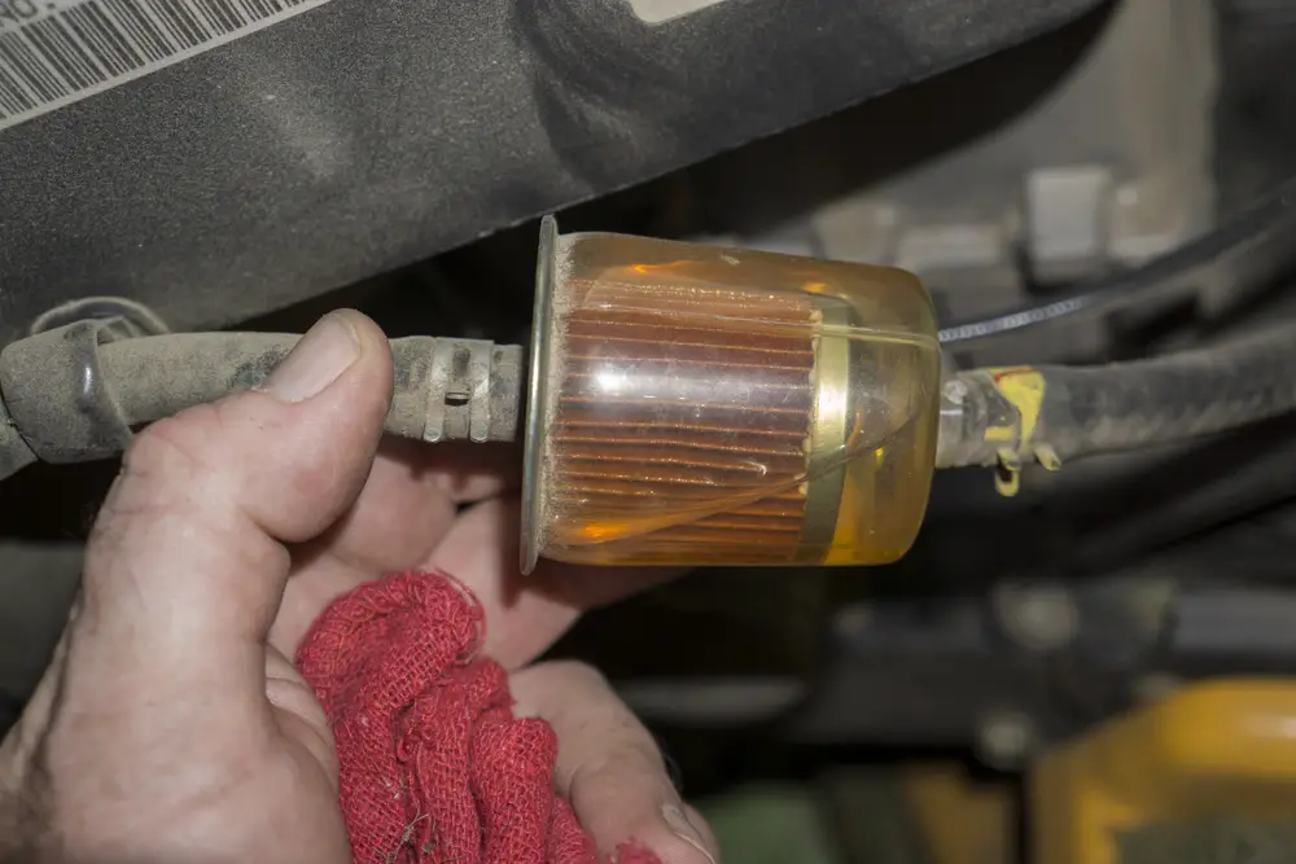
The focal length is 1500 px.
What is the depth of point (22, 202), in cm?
24.9
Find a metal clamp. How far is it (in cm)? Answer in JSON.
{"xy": [472, 391], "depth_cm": 25.4}
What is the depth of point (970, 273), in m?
0.34
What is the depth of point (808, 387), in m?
0.25
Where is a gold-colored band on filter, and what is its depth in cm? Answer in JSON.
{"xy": [828, 429], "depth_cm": 25.4}
